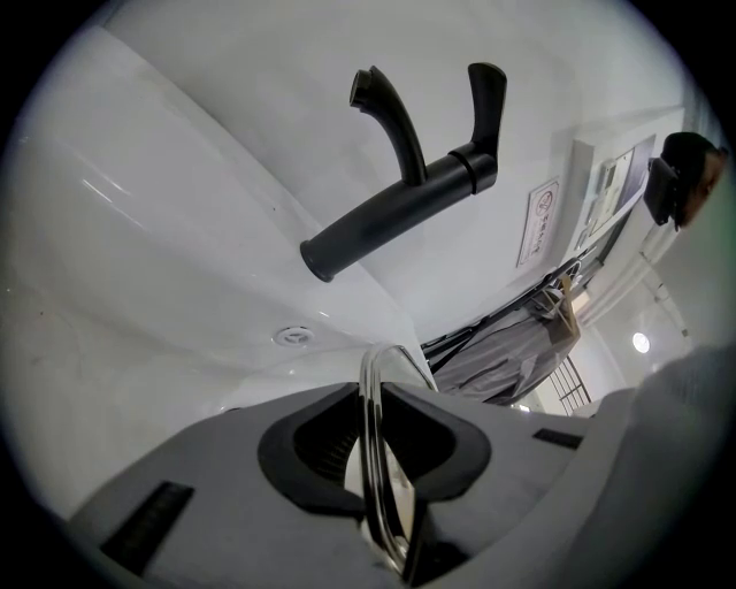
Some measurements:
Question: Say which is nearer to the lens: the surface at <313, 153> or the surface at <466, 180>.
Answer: the surface at <466, 180>

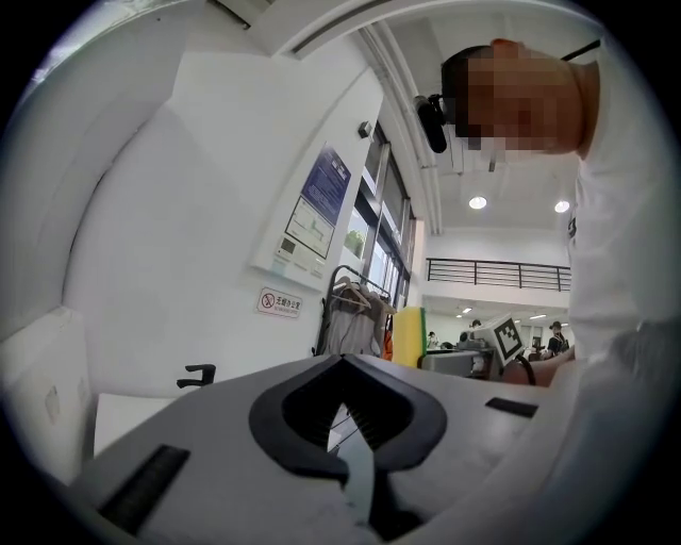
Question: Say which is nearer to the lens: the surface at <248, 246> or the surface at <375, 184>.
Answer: the surface at <248, 246>

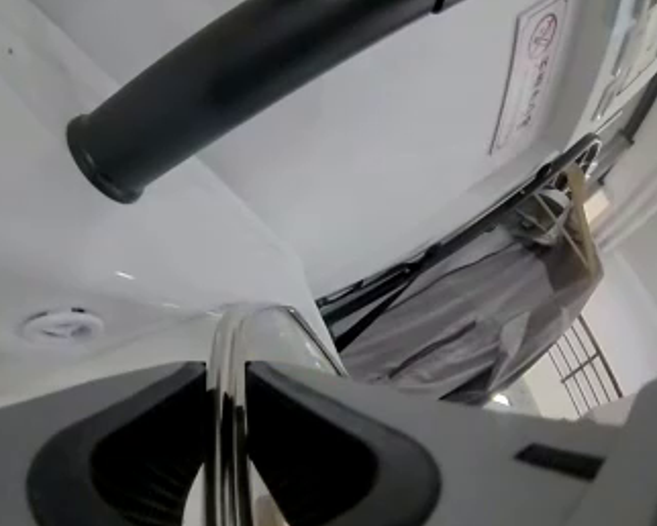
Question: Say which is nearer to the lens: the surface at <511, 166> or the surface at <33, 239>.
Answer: the surface at <33, 239>

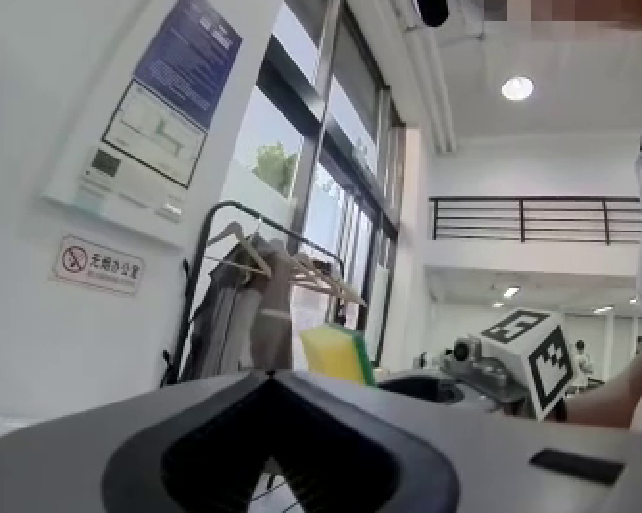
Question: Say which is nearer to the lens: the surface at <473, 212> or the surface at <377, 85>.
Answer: the surface at <377, 85>

